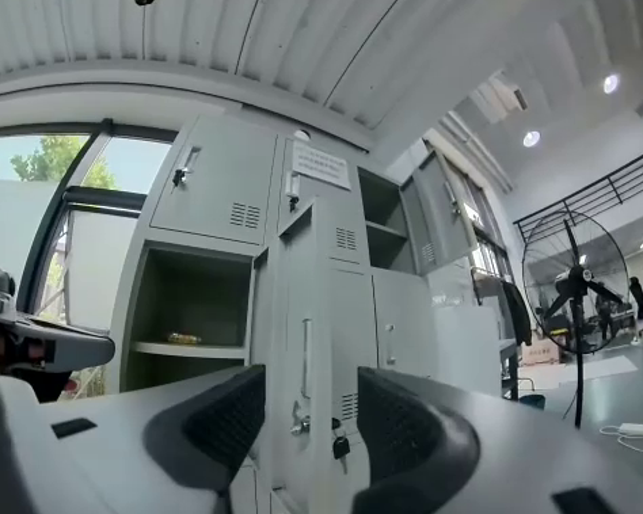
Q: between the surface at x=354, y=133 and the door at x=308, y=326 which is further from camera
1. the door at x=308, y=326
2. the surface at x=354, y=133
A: 2.
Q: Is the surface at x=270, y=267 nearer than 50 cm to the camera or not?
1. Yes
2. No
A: 1.
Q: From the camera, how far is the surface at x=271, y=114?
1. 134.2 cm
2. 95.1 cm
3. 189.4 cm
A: 1.
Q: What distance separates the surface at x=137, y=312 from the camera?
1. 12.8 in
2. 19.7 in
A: 1.
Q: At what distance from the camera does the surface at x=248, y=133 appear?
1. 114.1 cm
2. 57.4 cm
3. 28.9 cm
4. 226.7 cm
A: 2.
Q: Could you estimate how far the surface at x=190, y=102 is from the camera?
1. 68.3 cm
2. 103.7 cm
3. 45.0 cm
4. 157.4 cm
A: 2.
